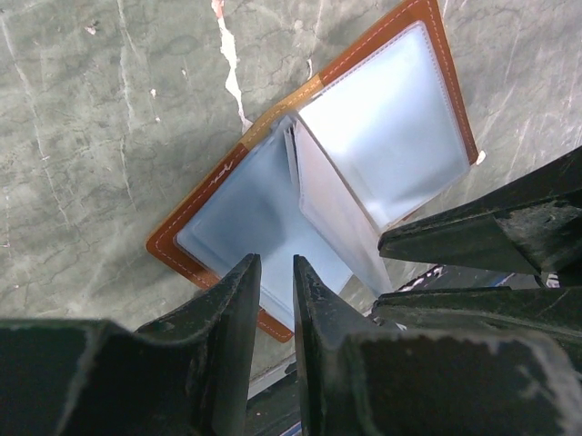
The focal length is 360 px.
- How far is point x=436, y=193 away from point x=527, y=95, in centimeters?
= 10.7
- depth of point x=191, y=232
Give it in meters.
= 0.151
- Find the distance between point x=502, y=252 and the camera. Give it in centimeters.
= 14.0
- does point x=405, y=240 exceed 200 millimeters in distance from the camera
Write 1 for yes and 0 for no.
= 0
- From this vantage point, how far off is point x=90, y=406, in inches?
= 1.2
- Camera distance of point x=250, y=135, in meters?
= 0.152
